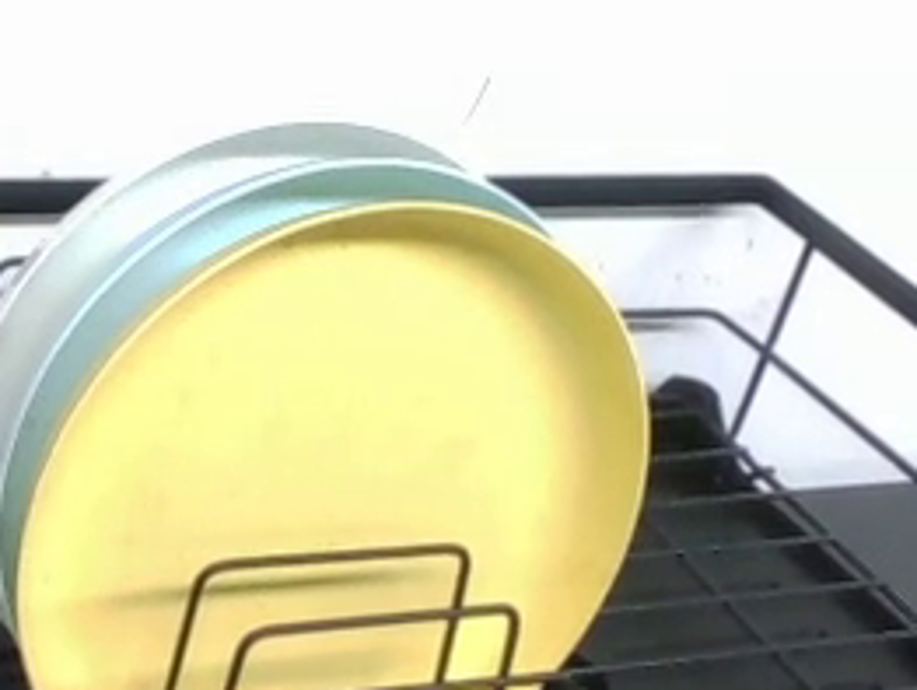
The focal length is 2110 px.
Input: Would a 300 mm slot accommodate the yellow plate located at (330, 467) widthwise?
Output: yes
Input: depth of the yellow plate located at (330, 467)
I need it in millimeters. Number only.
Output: 624
